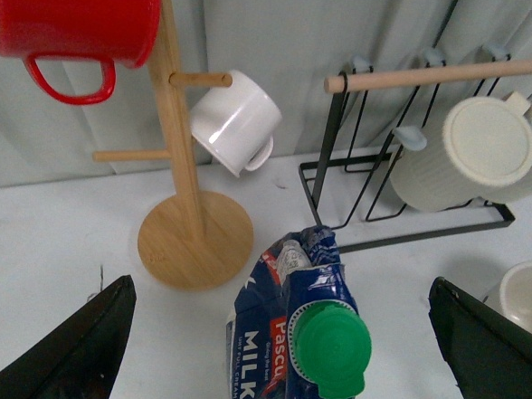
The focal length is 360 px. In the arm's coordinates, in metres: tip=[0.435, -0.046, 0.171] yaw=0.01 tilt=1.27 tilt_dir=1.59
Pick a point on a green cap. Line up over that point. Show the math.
Green cap: pixel (330, 350)
Spot straight below the gripper: (255, 395)
Gap right in the image ≈ 0.024 m
Gap up in the image ≈ -0.002 m
Image right, in the arm's axes = (cos(yaw), sin(yaw)) = (cos(0.01), sin(0.01)) = (1.000, 0.010)
Image up, in the arm's axes = (-sin(yaw), cos(yaw)) = (-0.010, 1.000)
Move = gap right × image right + gap up × image up = 0.024 × (1.000, 0.010) + (-0.002) × (-0.010, 1.000) = (0.024, -0.002) m
Target = tip + move = (0.435, -0.046) + (0.024, -0.002) = (0.459, -0.048) m
Distance to move = √(0.024² + (-0.002)²) = 0.024 m
Already lined up (within 0.02 m)? 0.024 ≥ 0.02, so no
